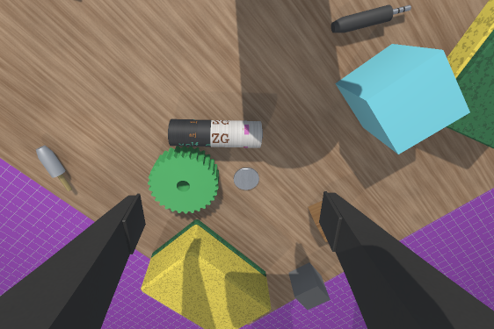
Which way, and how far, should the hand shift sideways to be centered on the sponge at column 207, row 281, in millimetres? Left by 21 millimetres.
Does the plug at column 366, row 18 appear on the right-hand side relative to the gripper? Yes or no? Yes.
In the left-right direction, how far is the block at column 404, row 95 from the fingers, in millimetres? Right by 102 millimetres.
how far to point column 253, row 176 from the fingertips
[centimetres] Roughly 10.9 centimetres.
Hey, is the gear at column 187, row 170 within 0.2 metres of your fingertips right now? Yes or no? Yes.
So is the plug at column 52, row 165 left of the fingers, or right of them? Left.
